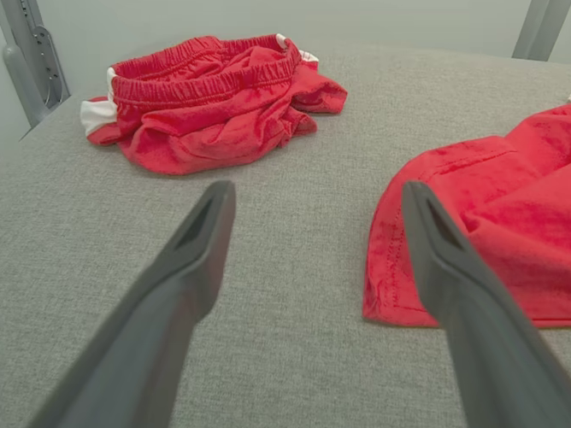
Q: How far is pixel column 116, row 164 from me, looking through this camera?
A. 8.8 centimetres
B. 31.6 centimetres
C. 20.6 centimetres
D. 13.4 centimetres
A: B.
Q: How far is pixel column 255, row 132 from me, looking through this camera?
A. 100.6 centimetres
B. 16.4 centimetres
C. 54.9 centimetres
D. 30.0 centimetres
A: D.
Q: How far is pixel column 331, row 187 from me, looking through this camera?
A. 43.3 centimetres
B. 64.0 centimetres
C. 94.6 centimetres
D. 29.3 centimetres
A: D.
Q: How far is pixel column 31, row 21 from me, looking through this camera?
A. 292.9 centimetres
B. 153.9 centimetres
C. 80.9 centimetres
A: C.
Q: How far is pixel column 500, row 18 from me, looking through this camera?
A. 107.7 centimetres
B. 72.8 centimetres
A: B.
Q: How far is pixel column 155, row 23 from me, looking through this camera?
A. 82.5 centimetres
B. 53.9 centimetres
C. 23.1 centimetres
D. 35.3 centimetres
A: A.
